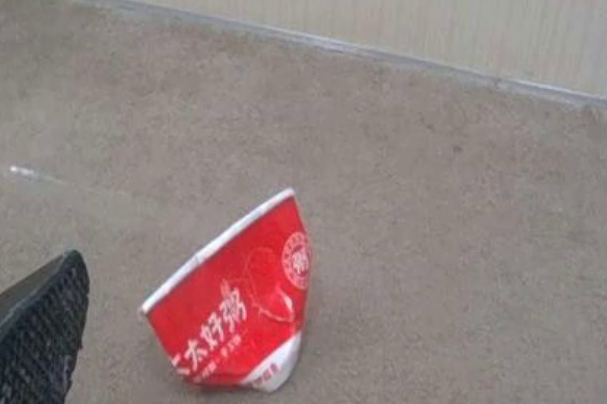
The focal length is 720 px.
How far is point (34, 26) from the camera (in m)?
1.032
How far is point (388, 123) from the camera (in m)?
0.927
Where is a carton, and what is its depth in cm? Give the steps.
Pixel: (238, 305)
Edges: (173, 368), (309, 266)
Span in pixels = √((309 - 173)² + (368 - 266)²) = 170 px
True span ≈ 13.3 cm
Depth = focal length · true span / span in pixels = 720 · 13.3 / 170 = 56.3 cm
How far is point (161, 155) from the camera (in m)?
0.817
